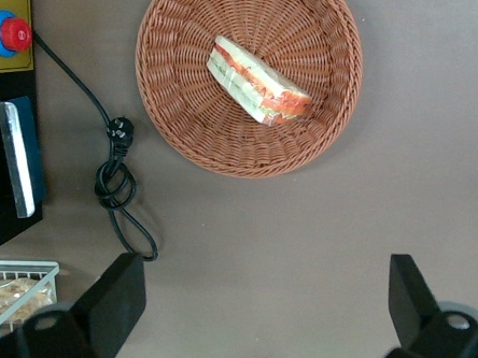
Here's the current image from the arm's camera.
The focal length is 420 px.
[request] Compute the distance between the fingertips and the plastic-wrapped triangular white-bread sandwich. I need it in centimetres. Return JSON.
[reply] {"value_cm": 33}
